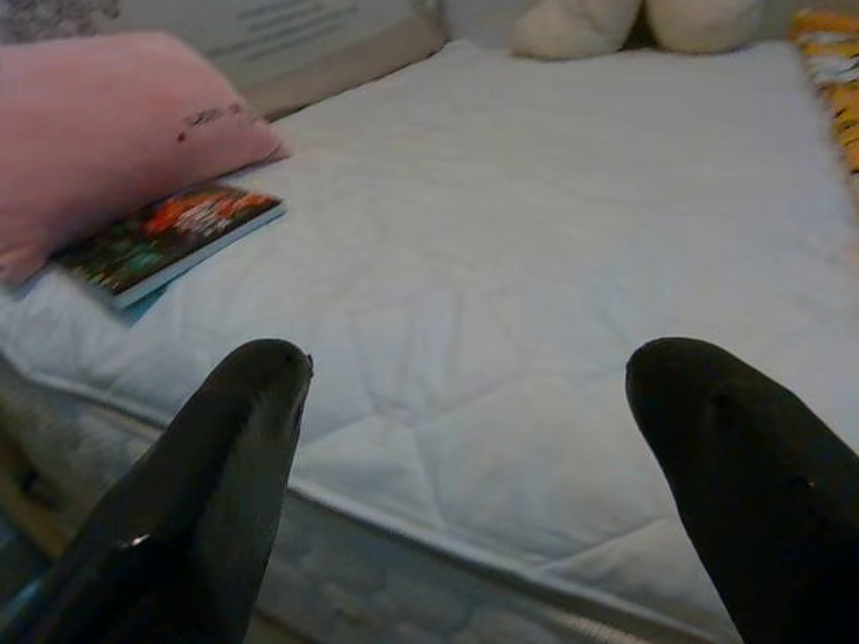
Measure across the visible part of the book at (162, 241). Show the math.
Physical size ~ 19.4 cm
Edges: (85, 284), (252, 193)
Size in the image = sqrt((252 - 85)**2 + (284 - 193)**2) = 190 px
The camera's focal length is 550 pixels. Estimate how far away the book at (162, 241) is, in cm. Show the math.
Depth = focal length * physical size / size in the image = 550 * 19.4 / 190 = 56.2 cm
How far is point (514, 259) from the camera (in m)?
0.480
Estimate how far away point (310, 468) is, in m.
0.381
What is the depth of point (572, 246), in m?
0.490
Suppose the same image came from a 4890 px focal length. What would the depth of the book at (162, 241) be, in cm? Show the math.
Depth = focal length * physical size / size in the image = 4890 * 19.4 / 190 = 499.3 cm
